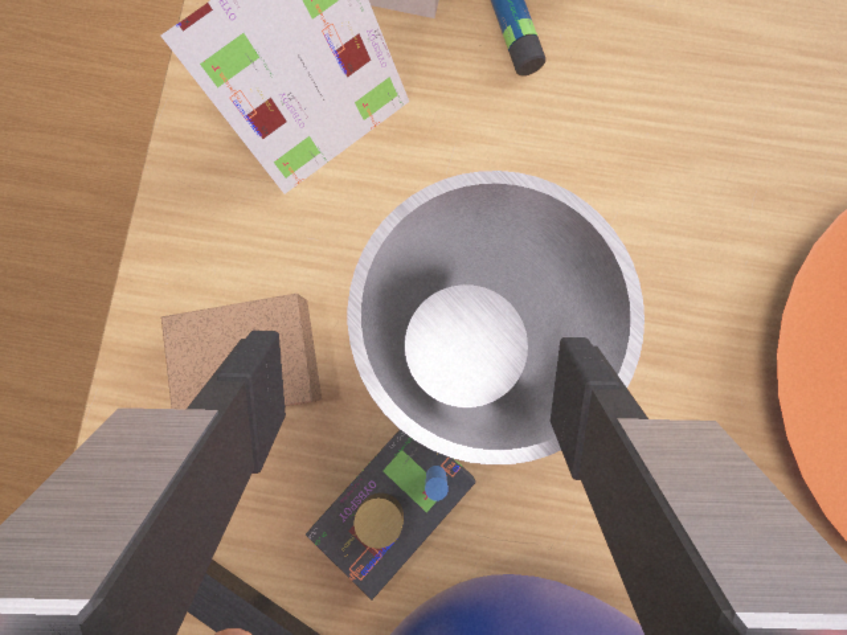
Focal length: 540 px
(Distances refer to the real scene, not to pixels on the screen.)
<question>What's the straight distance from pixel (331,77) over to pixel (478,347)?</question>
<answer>15.5 cm.</answer>
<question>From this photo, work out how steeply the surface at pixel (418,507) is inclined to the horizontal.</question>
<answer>0°.</answer>
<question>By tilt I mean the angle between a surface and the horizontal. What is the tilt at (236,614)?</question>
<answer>0°.</answer>
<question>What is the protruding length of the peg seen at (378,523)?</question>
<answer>1.2 cm.</answer>
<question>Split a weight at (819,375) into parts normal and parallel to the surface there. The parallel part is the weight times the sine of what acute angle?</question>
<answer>24°.</answer>
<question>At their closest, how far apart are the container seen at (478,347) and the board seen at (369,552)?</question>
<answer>1.1 cm.</answer>
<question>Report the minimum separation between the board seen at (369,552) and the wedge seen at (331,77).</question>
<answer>14.0 cm.</answer>
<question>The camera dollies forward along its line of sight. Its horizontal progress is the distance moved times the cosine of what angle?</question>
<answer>83°.</answer>
